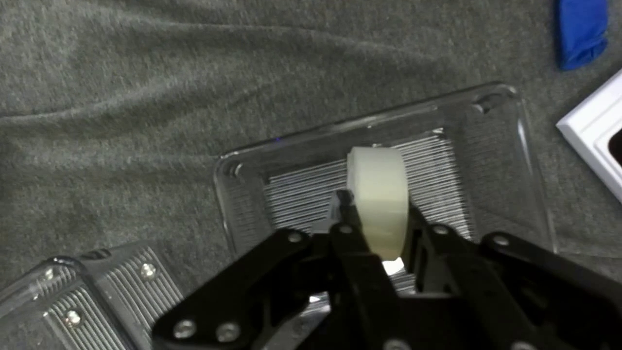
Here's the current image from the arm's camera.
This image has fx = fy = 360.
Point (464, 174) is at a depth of 20 cm.
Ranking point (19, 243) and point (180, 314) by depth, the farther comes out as point (19, 243).
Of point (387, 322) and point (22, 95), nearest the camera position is point (387, 322).
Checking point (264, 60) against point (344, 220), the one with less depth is point (344, 220).
